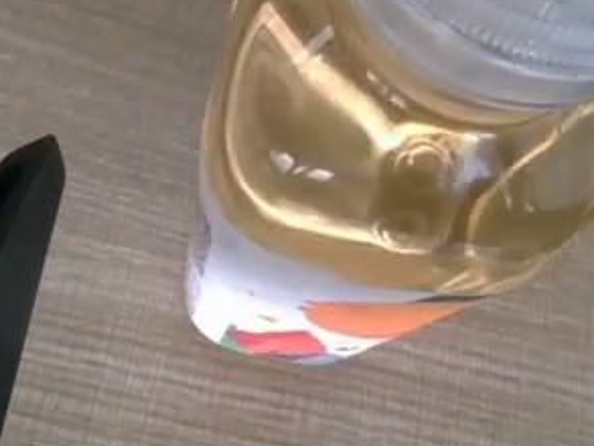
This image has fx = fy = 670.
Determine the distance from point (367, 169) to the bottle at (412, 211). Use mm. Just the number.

9

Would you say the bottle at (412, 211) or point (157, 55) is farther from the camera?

point (157, 55)

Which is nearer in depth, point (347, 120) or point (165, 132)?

point (347, 120)

